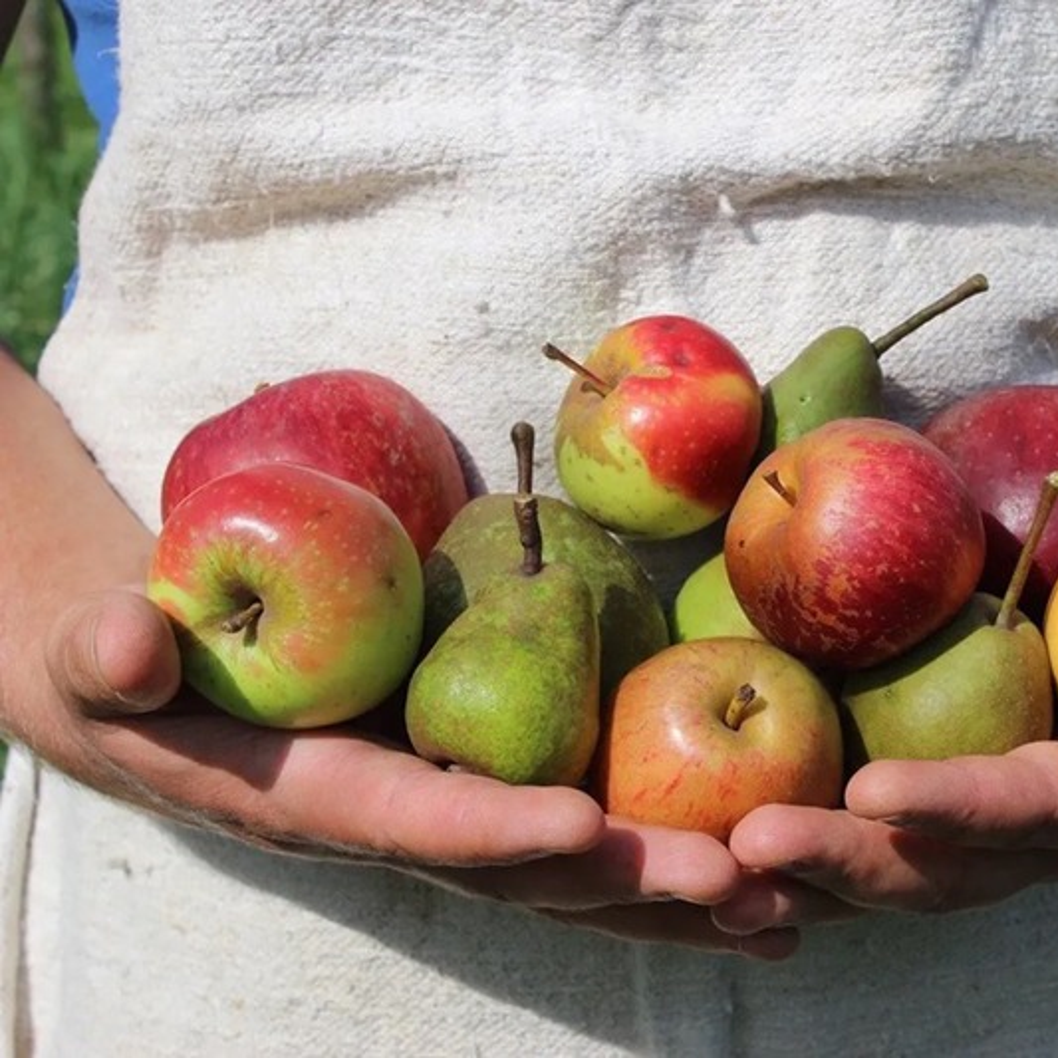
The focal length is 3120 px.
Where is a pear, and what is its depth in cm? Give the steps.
Position in the image: (515, 675)
Edges: (487, 775), (536, 501)
Apparent size = sqrt((536 - 487)^2 + (775 - 501)^2) = 278 px
Actual size: about 7.1 cm
Depth = focal length * actual size / apparent size = 3120 * 7.1 / 278 = 79.7 cm
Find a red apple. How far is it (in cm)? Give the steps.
Position in the image: (332, 445)
Edges: (193, 429), (459, 465)
Apparent size = sqrt((459 - 193)^2 + (465 - 429)^2) = 268 px
Actual size: about 7.2 cm
Depth = focal length * actual size / apparent size = 3120 * 7.2 / 268 = 83.8 cm
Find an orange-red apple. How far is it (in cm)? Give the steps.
Position in the image: (854, 542)
Edges: (741, 602), (965, 487)
Apparent size = sqrt((965 - 741)^2 + (602 - 487)^2) = 252 px
Actual size: about 6.6 cm
Depth = focal length * actual size / apparent size = 3120 * 6.6 / 252 = 81.7 cm
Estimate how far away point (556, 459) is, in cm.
85.6
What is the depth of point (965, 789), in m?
0.748
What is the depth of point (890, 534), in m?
0.810
